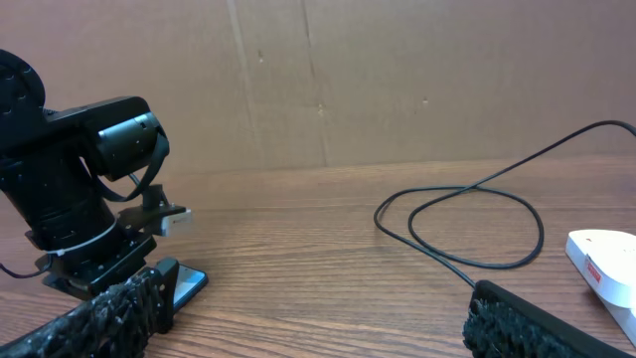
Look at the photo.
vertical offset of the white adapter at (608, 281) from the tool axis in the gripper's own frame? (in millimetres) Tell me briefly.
Move the gripper 108mm down.

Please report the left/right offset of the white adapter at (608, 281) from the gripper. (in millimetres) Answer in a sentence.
Measured left/right from the fingertips, the white adapter at (608, 281) sits 230mm right.

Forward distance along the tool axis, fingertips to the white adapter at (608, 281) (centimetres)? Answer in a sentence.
The axial distance from the jaws to the white adapter at (608, 281) is 12.5cm.

